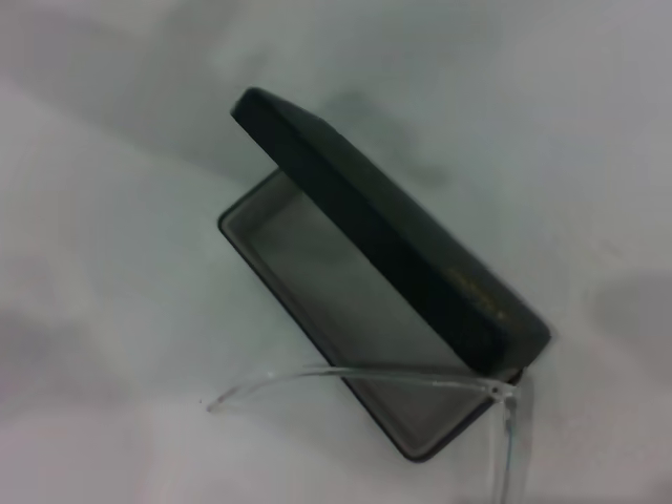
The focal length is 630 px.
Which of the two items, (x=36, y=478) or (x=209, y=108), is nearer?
(x=36, y=478)

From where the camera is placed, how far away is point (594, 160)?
32.9cm

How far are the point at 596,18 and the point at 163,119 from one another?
260 mm

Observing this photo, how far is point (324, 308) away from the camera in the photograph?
31.4cm

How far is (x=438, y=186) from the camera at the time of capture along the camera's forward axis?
1.091ft

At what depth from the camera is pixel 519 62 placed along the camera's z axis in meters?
0.361

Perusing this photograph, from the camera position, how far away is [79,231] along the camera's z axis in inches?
14.39

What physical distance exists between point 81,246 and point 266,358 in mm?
133

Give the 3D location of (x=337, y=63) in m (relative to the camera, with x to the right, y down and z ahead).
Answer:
(-0.003, -0.114, 0.381)

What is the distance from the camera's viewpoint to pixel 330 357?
11.97 inches

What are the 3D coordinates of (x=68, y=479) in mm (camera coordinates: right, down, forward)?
(-130, 107, 305)

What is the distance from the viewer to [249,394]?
30.5cm

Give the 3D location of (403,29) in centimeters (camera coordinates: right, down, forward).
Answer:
(3.6, -13.5, 38.5)

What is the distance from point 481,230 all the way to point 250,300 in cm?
12.2

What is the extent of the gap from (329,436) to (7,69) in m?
0.343

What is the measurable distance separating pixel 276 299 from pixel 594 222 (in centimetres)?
16.2

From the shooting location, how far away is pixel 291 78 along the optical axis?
1.251 ft

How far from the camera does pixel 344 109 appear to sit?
1.192 feet

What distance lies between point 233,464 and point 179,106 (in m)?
0.216
